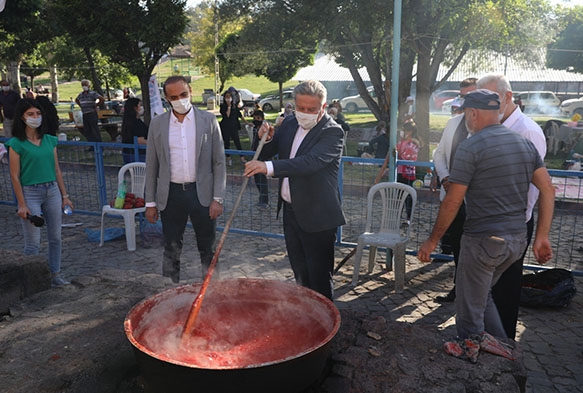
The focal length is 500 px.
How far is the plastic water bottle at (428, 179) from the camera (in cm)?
961.7
